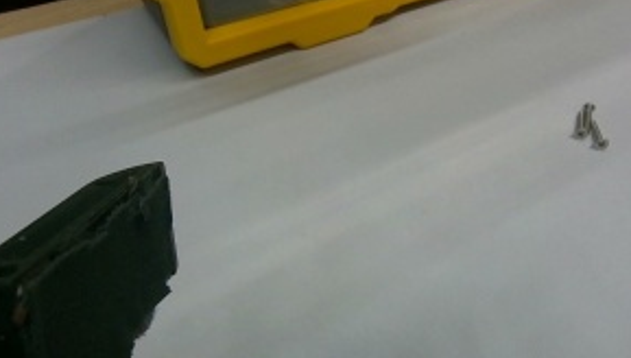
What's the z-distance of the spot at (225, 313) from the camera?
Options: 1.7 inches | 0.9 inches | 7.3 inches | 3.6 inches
7.3 inches
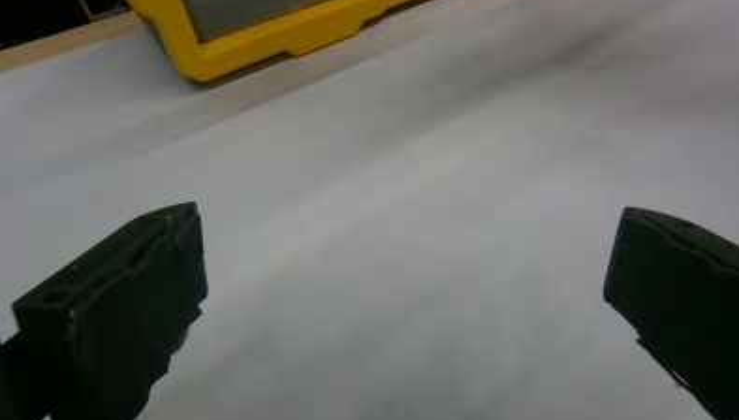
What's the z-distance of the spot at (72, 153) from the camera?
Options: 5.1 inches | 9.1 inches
9.1 inches
